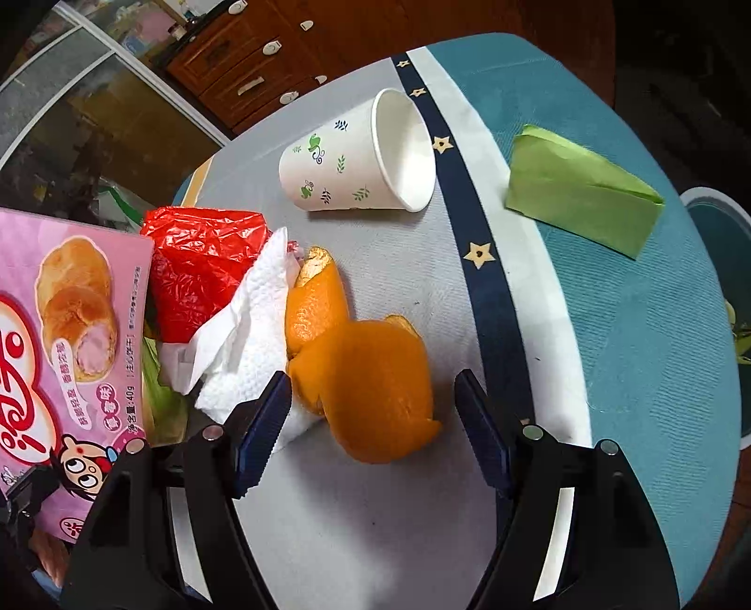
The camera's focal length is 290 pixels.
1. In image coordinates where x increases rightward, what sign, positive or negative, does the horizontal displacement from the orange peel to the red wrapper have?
negative
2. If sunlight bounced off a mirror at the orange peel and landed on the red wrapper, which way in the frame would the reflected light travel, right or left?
left
